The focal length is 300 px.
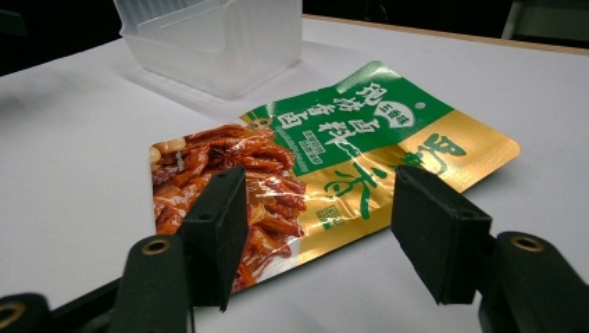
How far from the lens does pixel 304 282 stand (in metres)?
0.160

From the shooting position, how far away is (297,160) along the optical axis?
0.699ft

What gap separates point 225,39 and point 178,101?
10.0cm

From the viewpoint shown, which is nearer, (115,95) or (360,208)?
(360,208)

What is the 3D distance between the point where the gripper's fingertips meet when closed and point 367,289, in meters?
0.075

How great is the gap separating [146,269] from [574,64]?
40.4 centimetres

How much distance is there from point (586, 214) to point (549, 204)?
0.017m

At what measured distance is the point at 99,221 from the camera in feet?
0.698

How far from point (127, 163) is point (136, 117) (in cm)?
8.0

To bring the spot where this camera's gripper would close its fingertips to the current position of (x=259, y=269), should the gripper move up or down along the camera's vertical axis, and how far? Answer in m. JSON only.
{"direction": "down", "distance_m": 0.047}

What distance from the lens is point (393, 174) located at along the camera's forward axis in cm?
19.8

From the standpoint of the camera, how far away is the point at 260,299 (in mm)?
155

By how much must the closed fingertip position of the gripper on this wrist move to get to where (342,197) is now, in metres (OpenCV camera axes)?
(0.021, 0.013, 0.076)

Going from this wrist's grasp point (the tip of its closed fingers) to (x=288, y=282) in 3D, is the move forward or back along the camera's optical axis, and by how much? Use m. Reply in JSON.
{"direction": "forward", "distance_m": 0.048}

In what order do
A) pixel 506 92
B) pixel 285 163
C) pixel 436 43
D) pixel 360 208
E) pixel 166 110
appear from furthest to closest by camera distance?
pixel 436 43, pixel 166 110, pixel 506 92, pixel 285 163, pixel 360 208

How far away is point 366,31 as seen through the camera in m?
0.429

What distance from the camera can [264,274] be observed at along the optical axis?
0.155 m

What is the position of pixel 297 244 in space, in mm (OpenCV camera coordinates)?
(2, 43, 166)

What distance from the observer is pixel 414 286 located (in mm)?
151

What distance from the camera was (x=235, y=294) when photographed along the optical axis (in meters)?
0.158

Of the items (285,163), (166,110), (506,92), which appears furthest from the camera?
(166,110)

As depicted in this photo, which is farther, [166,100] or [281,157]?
[166,100]

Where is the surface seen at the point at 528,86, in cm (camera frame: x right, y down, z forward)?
(21.6, -7.4, 27.6)

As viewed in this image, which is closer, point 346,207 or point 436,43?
point 346,207

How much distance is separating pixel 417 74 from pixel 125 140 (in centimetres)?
30.1

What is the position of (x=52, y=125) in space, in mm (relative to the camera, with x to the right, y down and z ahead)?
(-265, -45, 328)

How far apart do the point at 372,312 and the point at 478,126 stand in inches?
5.72
